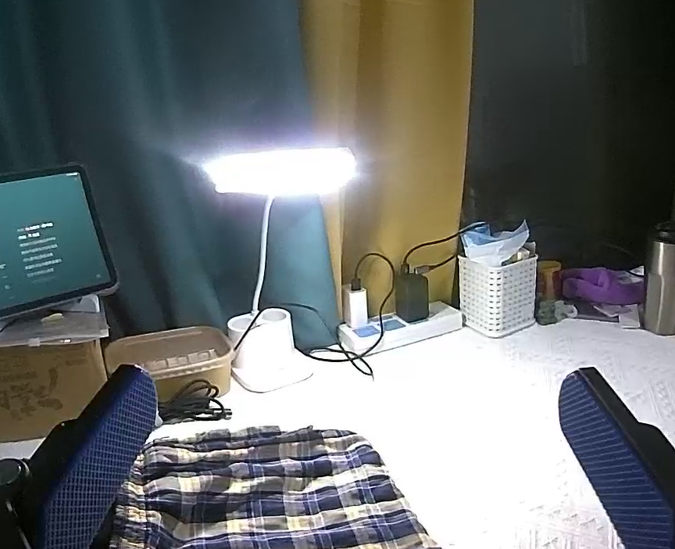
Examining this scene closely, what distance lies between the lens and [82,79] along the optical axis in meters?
0.498

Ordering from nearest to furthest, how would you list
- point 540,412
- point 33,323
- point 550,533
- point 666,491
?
point 666,491
point 550,533
point 33,323
point 540,412

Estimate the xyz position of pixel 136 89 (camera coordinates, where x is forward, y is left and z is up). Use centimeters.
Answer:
(50.6, 24.4, 21.5)

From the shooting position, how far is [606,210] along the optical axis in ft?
2.872

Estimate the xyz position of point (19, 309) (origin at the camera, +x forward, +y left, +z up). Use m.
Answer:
(0.449, 0.355, -0.046)

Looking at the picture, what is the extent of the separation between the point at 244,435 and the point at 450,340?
15.85 inches

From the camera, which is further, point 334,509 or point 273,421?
point 273,421

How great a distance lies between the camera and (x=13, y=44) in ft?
1.528

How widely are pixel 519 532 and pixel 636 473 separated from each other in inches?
13.69

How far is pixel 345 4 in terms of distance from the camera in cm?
50.0

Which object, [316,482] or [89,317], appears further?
[89,317]

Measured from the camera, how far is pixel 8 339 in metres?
0.413

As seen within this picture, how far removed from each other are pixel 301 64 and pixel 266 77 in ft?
0.140

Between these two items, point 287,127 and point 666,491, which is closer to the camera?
point 666,491

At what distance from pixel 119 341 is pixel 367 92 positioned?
488 mm

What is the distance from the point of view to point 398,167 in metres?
0.670

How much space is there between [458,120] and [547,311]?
1.100ft

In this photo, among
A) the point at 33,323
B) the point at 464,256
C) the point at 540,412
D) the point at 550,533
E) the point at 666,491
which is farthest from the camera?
the point at 464,256

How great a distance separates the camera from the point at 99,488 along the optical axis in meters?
0.082

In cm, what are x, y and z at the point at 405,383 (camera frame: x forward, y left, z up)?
(61.3, -8.8, -14.4)

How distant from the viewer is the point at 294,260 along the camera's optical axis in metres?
0.626

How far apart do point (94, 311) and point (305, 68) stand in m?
0.370

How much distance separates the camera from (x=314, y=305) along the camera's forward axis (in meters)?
0.679
